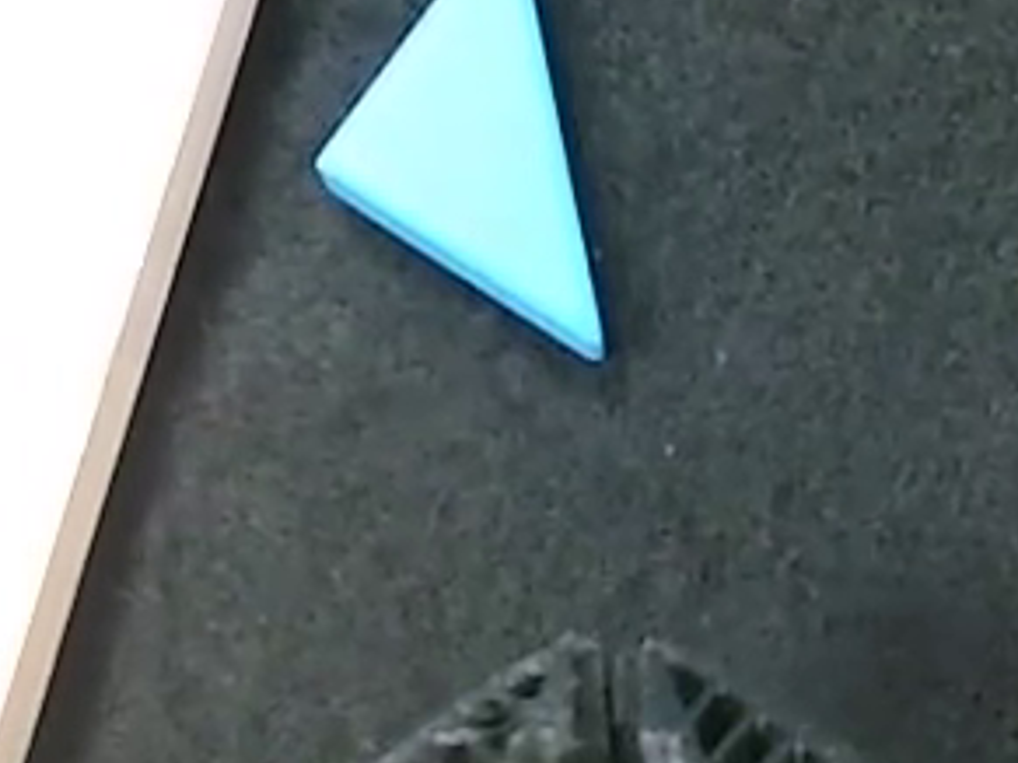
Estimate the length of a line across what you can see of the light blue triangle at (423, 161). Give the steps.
Actual size ≈ 2.5 cm
Endpoints: (322, 183), (565, 132)
Size in pixels = √((565 - 322)² + (183 - 132)²) = 248 px
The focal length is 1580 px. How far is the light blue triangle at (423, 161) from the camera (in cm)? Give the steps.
Distance from the camera = focal length × actual size / size in pixels = 1580 × 2.5 / 248 = 15.9 cm
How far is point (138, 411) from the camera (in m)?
0.161
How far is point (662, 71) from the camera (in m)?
0.170
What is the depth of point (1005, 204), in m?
0.170
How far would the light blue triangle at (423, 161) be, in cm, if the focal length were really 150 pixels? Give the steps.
Distance from the camera = focal length × actual size / size in pixels = 150 × 2.5 / 248 = 1.5 cm
